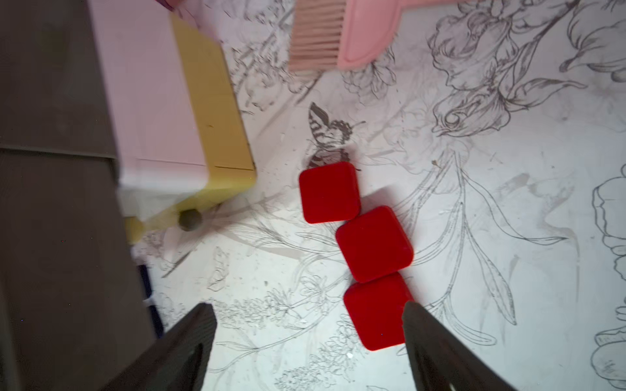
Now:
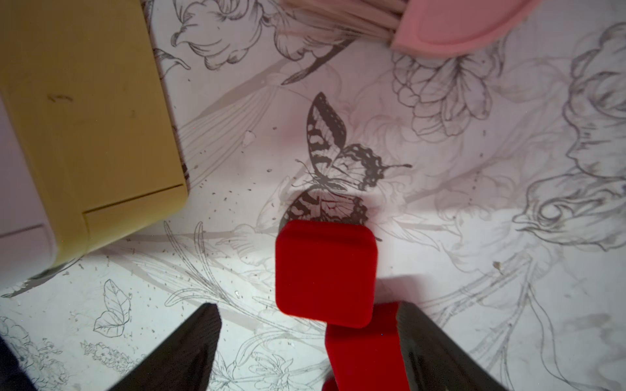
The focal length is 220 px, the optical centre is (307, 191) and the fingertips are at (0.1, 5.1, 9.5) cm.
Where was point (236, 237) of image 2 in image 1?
[282, 195]
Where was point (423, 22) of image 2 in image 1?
[347, 53]
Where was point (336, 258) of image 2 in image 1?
[330, 178]
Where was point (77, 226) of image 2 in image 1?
[214, 172]
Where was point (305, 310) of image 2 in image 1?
[320, 216]
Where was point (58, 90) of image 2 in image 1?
[209, 123]
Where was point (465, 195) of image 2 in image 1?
[399, 126]
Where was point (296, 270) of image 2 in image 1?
[311, 192]
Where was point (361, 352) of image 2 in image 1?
[356, 235]
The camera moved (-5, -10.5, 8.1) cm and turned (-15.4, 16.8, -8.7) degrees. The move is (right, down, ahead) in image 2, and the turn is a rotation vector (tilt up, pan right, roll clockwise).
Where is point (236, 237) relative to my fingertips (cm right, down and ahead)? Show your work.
In image 1: (282, 195)
Lens distortion: small
With the camera's turn undone = (282, 195) rotated by (15.4, -16.8, 8.7) degrees = (214, 123)
Disparity in y = 123 - 237 = -114 px
Pixels from centre = 123 - 191 = -68 px
Depth = (focal length * move down - pixels from centre * move ahead) / disparity = (220 * (-10.5) - (-68) * 8.1) / (-114) = (-2310 - (-550.8)) / (-114) = -1759.2 / (-114) = 15.4 cm
Right of the camera ≈ -4.9 cm
Down from the camera ≈ 3.0 cm
From the fingertips = (right, down, depth) - fingertips = (-4.9, 3.0, 15.4) - (0.1, 5.1, 9.5) = (-5.0, -2.1, 5.9) cm
Between the fingers? no
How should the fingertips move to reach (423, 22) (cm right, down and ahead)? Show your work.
In image 1: (347, 53)
Lens distortion: small
With the camera's turn undone = (347, 53) rotated by (15.4, -16.8, 8.7) degrees = (314, -38)
Disparity in x = 314 - 423 = -109 px
Pixels from centre = 314 - 307 = 7 px
Depth = (focal length * move right - pixels from centre * move ahead) / disparity = (220 * (-5) - 7 * 8.1) / (-109) = (-1100 - 56.7) / (-109) = -1156.7 / (-109) = 10.6 cm
Right of the camera ≈ 5.6 cm
Down from the camera ≈ -7.6 cm
From the fingertips = (right, down, depth) - fingertips = (5.6, -7.6, 10.6) - (0.1, 5.1, 9.5) = (5.5, -12.7, 1.1) cm
Between the fingers? no
